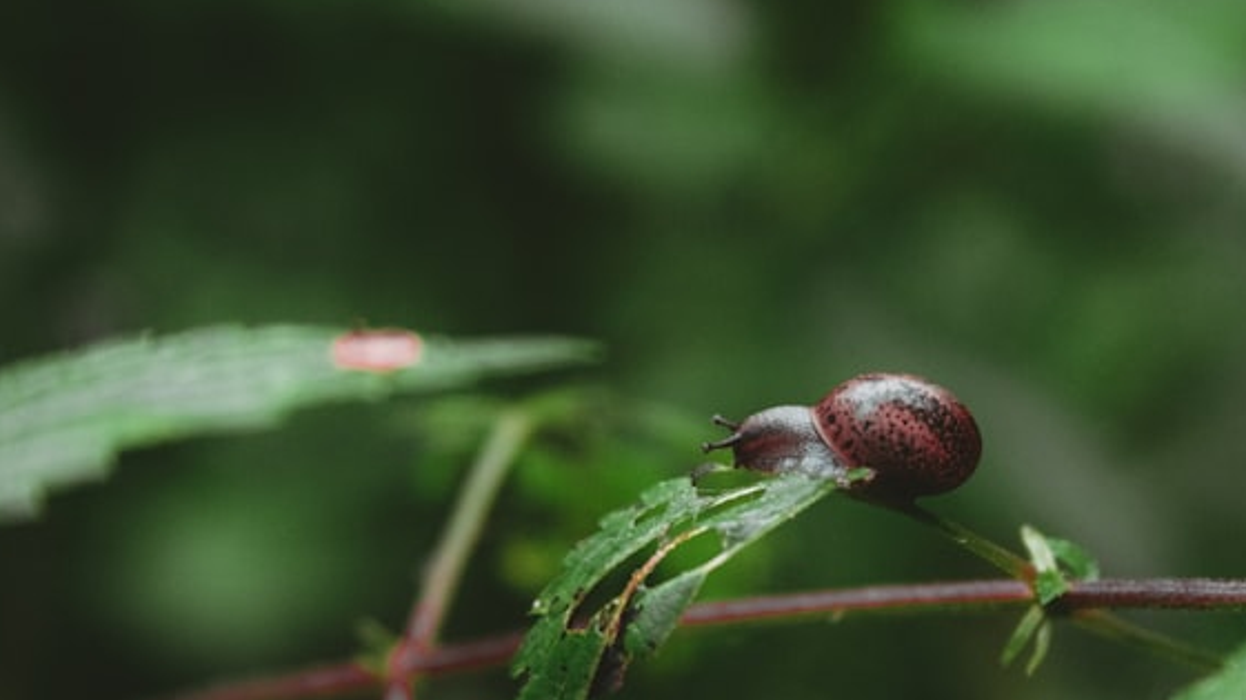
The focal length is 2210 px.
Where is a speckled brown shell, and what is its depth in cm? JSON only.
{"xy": [900, 434], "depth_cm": 21.8}
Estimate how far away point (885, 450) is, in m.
0.22
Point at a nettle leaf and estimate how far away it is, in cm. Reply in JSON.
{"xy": [585, 670], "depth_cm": 20.0}
